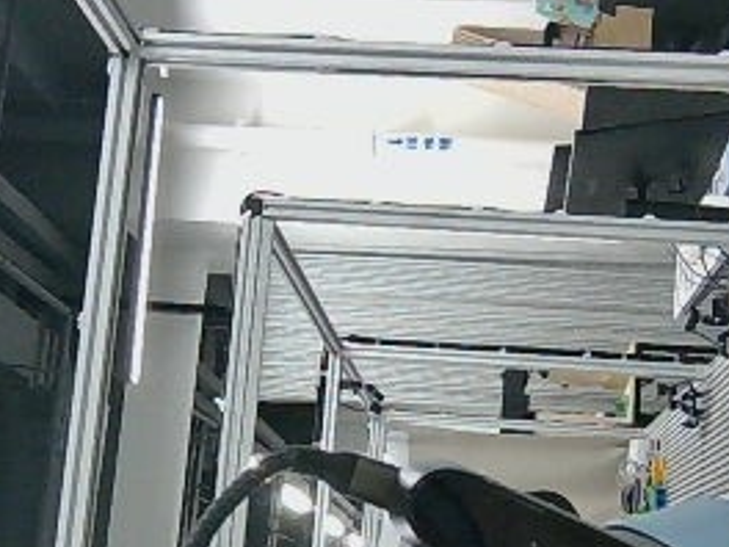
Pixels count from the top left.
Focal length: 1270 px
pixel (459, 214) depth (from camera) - 209 cm.
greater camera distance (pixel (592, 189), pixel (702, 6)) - Pixel (592, 189).
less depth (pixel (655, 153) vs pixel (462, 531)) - Pixel (462, 531).
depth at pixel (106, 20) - 135 cm.
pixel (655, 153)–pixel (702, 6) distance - 48 cm.
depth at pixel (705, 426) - 304 cm.
